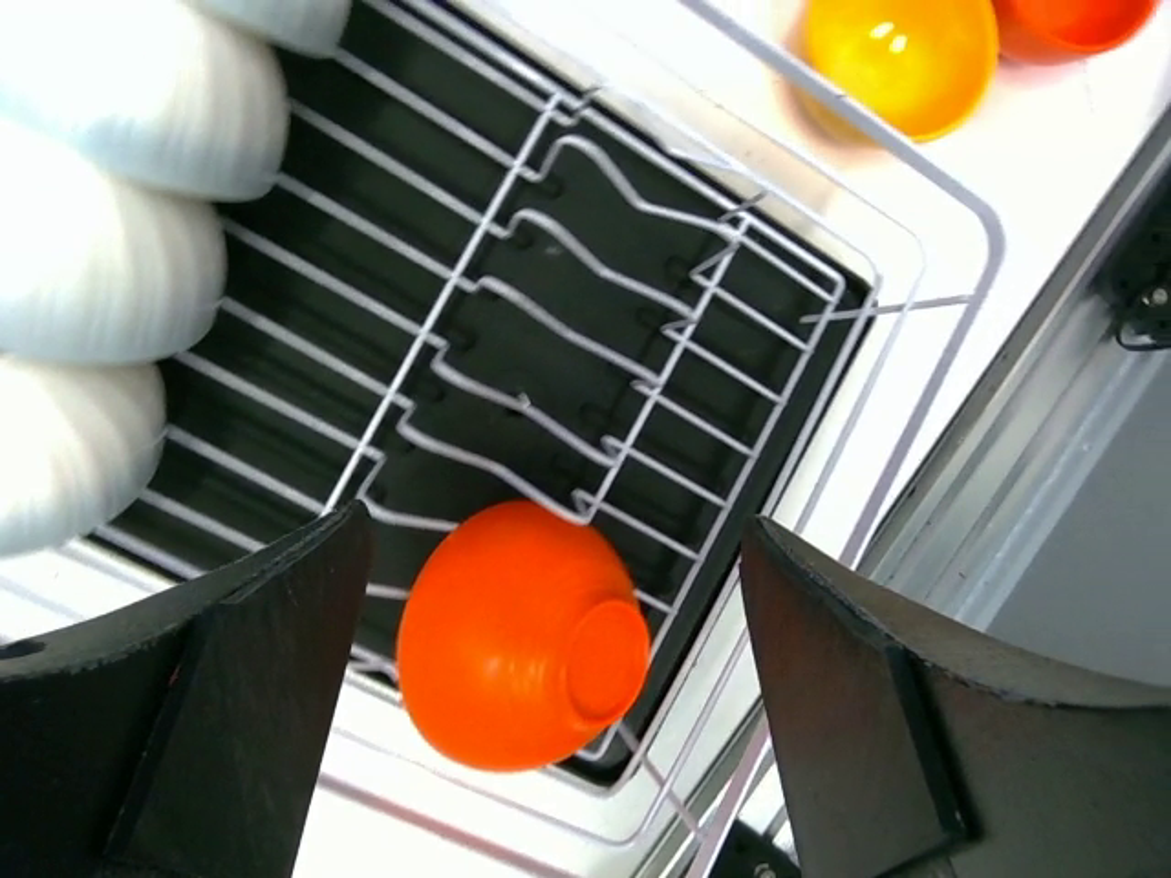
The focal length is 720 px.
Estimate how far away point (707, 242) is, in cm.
38.1
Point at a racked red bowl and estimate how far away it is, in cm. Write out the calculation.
Pixel: (522, 641)
Opposite edges: (470, 516), (561, 759)
Span in the image = sqrt((561 - 470)**2 + (759 - 516)**2) = 259 px
Real span ~ 10.0 cm
Depth = focal length * real span / span in the image = 720 * 10.0 / 259 = 27.8 cm
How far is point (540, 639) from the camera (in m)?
0.254
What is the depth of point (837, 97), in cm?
26.8
